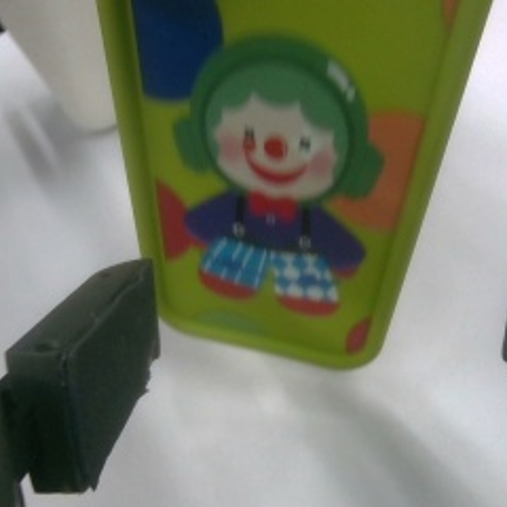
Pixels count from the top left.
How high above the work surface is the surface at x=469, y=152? Measured up from the work surface, the surface at x=469, y=152 is at 0.0 cm.
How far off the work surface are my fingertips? The tool tip's height over the work surface is 7.3 cm.
